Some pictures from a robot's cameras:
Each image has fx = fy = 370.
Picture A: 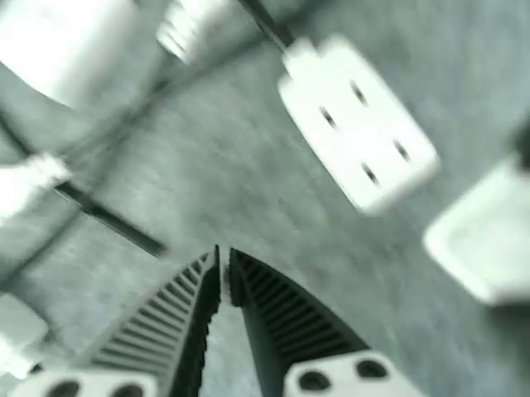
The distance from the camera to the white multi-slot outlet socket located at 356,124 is 4.6in.
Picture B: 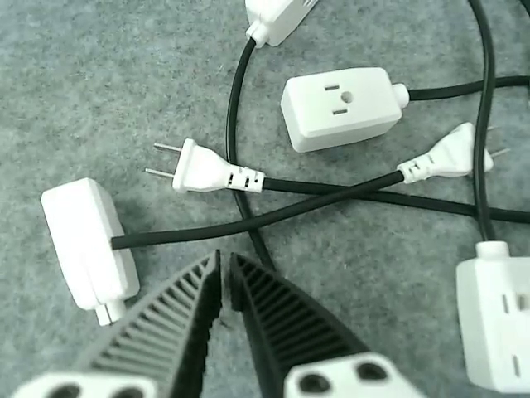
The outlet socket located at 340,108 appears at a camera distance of 6.5in.
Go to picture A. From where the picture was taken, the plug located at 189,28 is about 5.3in away.
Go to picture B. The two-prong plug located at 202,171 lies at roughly 6.5in from the camera.
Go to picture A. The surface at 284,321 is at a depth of 3.7in.
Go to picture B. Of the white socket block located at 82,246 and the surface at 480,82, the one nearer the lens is the white socket block located at 82,246.
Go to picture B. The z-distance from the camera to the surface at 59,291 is 6.5in.
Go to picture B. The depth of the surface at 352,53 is 7.7in.
